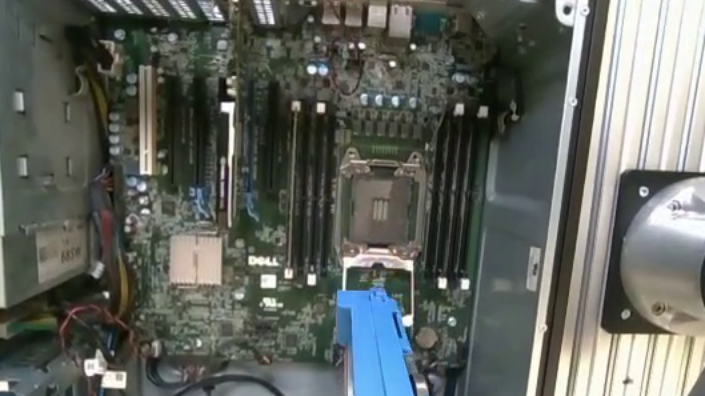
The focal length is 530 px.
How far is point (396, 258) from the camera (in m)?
0.474
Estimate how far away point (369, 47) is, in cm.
43.6
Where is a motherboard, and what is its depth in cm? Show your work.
Pixel: (301, 163)
Edge pixels: (121, 188), (481, 188)
Span in pixels = 481 - 121 = 360 px
Actual span ~ 31.4 cm
Distance = focal length * actual span / span in pixels = 530 * 31.4 / 360 = 46.2 cm
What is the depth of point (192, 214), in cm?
46.0
